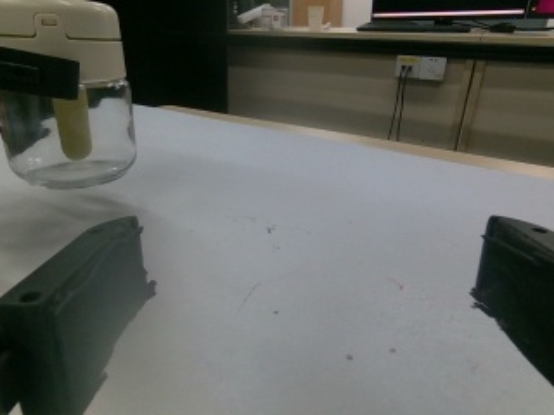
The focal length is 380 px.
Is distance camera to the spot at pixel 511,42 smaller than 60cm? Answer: No
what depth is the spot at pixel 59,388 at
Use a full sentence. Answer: Along the camera's viewing axis, the spot at pixel 59,388 is 6.5cm out.
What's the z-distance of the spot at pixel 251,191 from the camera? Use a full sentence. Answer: The distance from the camera to the spot at pixel 251,191 is 34.5cm.
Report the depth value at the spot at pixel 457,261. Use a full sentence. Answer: The picture puts the spot at pixel 457,261 at a depth of 24.8cm.
